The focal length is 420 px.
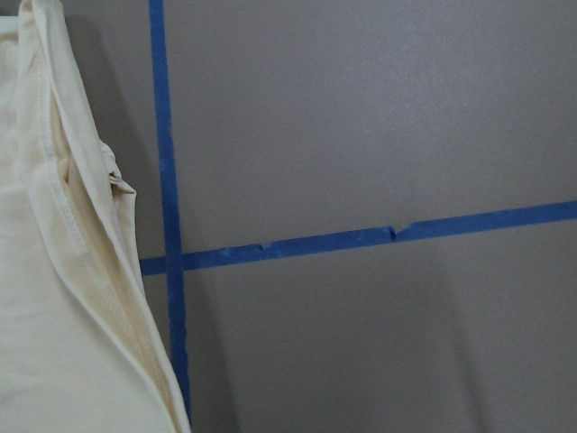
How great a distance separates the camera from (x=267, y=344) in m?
0.230

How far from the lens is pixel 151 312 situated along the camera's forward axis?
0.241 meters

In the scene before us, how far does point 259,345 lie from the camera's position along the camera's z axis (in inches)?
9.08

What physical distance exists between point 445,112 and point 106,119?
214mm

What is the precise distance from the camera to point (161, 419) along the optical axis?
220 millimetres

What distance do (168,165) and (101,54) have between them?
0.320ft

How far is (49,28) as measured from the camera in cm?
27.3

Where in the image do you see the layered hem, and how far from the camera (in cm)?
(83, 278), 23.3 cm

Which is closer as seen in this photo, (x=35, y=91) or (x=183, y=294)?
(x=183, y=294)

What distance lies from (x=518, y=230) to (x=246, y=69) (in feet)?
0.620

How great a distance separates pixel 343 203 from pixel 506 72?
4.98 inches

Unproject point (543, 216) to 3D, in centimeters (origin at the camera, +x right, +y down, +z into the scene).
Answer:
(14.0, 0.1, 23.0)

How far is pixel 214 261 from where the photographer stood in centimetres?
24.4

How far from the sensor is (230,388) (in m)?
0.227

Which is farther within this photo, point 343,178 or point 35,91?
point 35,91

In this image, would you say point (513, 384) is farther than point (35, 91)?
No

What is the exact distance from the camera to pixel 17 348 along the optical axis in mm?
235

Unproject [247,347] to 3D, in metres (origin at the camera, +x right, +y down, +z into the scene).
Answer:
(-0.023, 0.074, 0.231)
